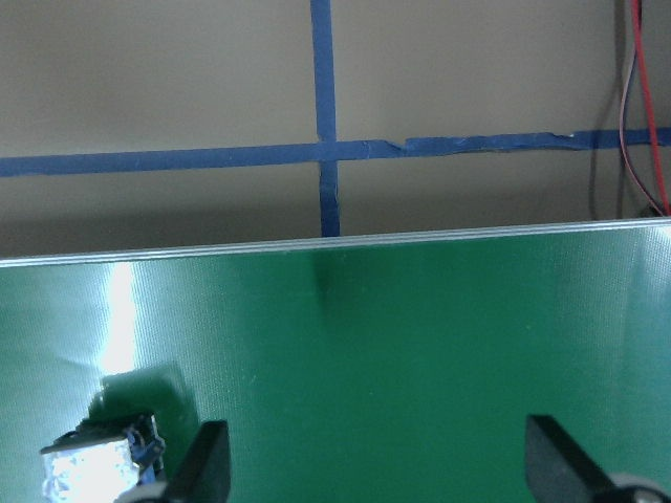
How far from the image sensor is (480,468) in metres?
0.211

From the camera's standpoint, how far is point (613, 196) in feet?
0.873

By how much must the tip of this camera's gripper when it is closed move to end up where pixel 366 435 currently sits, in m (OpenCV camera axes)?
(0.001, 0.021, 0.048)

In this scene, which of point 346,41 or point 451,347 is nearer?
point 451,347

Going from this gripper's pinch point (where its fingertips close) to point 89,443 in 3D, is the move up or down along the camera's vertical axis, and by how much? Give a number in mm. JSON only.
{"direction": "down", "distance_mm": 19}

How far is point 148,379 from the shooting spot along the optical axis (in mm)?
203

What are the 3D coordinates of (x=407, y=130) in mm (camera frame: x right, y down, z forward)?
(37, -64, 258)

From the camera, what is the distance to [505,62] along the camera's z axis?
254mm

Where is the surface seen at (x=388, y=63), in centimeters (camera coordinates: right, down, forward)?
(2.6, -9.8, 25.3)

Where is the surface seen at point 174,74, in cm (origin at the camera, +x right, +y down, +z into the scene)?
(-8.4, -9.1, 25.1)

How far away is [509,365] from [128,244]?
0.658 feet

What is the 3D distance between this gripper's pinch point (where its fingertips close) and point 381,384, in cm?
4.6

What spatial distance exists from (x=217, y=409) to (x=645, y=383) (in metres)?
0.183

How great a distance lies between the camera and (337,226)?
265mm

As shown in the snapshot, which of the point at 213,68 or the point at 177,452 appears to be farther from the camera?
the point at 213,68

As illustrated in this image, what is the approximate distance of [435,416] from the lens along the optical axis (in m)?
0.208

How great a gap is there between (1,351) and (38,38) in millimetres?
157

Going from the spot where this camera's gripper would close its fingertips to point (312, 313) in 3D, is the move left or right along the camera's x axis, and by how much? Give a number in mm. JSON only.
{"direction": "left", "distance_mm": 22}

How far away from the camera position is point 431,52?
0.252 metres

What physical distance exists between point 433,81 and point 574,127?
0.080 metres

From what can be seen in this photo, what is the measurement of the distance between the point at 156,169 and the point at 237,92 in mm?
59

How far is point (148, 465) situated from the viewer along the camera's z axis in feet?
0.654

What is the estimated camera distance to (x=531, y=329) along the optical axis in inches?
8.03

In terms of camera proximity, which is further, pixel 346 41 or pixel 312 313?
pixel 346 41

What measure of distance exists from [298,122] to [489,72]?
0.103 m
